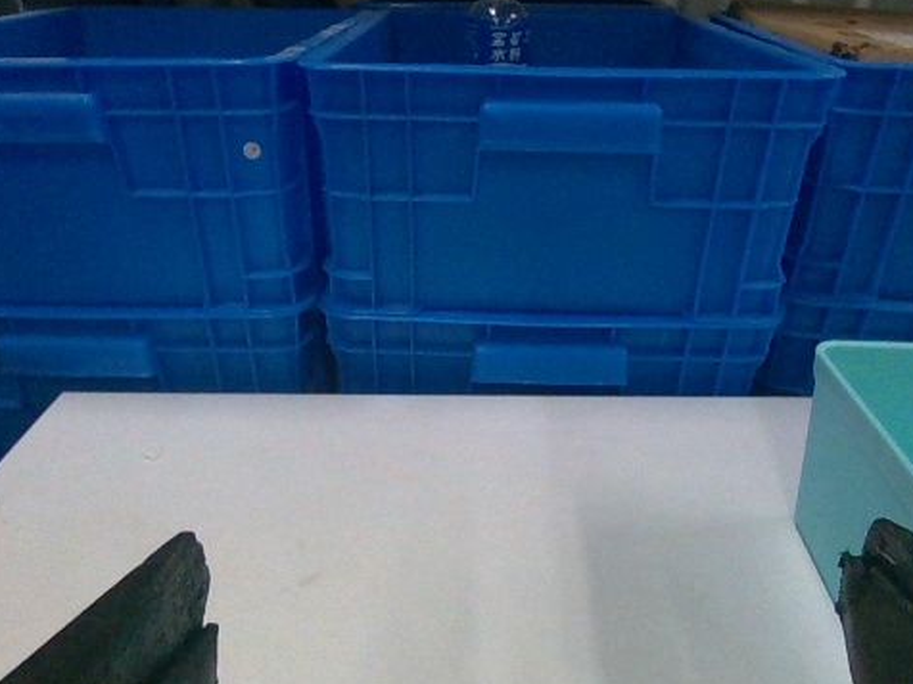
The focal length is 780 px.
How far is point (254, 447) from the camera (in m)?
0.48
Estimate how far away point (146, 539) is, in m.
0.41
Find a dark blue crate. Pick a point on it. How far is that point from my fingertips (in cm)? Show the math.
Where the fingertips would meet: at (534, 560), depth ≈ 10.0 cm
Dark blue crate: at (616, 177), depth ≈ 47.4 cm
Forward = object depth − fingertip depth = 47.4 − 10.0 = 37.4 cm
Right of the fingertips ≈ 8.3 cm
Down from the fingertips ≈ -15.0 cm
Distance = √(forward² + right² + down²) = √(37.4² + 8.3² + (-15.0)²) = 41.1 cm
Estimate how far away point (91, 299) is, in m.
0.52
